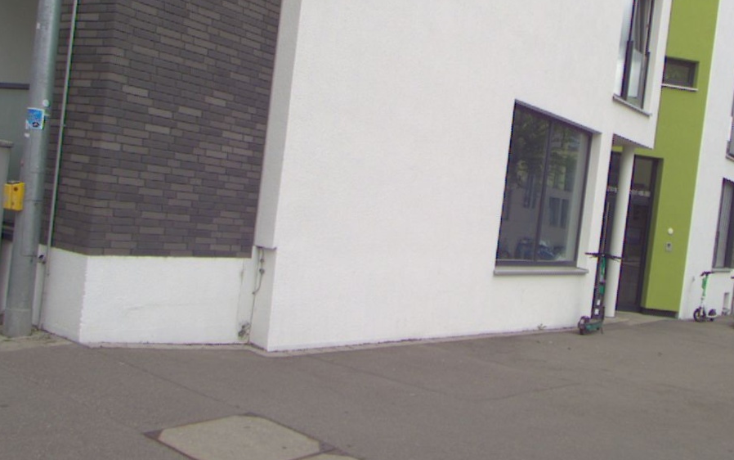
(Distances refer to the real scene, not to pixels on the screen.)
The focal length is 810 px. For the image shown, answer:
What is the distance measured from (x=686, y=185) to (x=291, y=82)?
44.6 ft

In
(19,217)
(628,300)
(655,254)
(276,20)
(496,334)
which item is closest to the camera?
(19,217)

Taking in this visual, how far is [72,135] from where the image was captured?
6.41m

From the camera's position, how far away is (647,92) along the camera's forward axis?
15.2 m

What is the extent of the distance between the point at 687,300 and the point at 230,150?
586 inches

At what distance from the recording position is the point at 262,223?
757 cm

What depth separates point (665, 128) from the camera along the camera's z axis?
59.7 feet

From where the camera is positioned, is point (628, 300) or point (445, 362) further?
point (628, 300)

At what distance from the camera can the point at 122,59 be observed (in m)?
6.19

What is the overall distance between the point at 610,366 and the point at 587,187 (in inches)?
188

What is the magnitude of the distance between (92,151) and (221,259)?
60.7 inches

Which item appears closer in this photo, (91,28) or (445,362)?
(91,28)

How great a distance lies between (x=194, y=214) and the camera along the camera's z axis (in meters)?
6.95

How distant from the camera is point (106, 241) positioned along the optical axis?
6292 millimetres

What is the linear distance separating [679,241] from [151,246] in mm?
14787

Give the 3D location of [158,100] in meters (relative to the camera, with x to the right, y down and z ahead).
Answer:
(-1.63, -0.98, 6.49)

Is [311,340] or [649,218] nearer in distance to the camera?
[311,340]

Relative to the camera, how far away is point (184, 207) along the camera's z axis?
22.5 feet

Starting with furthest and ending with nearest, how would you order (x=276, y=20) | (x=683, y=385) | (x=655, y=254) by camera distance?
1. (x=655, y=254)
2. (x=683, y=385)
3. (x=276, y=20)

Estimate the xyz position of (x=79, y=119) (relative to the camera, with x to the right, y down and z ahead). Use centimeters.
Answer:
(-219, -82, 638)

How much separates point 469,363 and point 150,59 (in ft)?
13.8

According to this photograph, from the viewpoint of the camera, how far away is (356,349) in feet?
27.1

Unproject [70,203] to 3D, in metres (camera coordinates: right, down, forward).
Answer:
(-2.27, -0.20, 6.39)
